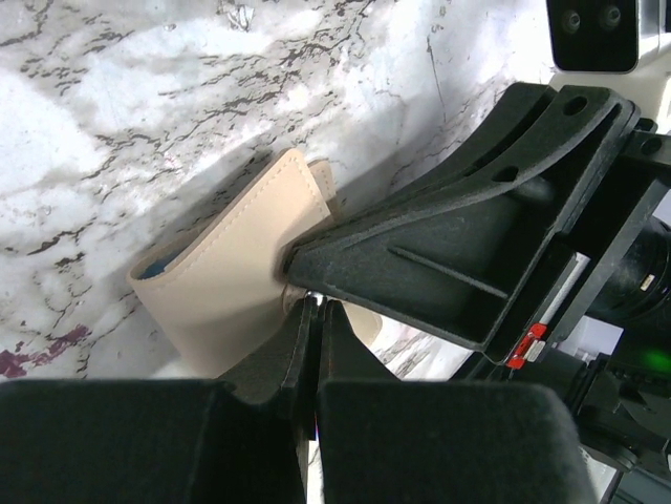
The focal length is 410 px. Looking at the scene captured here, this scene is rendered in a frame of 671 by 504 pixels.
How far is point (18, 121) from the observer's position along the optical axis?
9.2cm

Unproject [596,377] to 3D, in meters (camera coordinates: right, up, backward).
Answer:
(0.227, -0.106, -0.359)

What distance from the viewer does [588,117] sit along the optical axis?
13.2cm

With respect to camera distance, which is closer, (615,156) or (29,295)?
(29,295)

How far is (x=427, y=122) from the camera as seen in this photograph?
20.1 cm

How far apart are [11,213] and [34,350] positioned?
38mm

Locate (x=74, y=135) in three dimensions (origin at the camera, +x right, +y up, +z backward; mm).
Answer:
(-65, 30, -100)

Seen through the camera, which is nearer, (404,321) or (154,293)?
(154,293)

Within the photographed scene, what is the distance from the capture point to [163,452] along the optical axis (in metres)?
0.03

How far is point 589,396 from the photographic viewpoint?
0.35m

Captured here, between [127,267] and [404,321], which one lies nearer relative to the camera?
[127,267]

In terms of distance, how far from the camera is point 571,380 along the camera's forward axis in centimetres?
36.5

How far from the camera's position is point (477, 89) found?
0.22 m

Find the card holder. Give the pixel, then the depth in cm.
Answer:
(219, 284), 12.9 cm

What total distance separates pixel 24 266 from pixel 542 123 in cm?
16.4

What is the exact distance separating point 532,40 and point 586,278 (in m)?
0.18

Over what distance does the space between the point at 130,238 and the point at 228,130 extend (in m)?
0.04

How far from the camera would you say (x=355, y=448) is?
0.099 feet
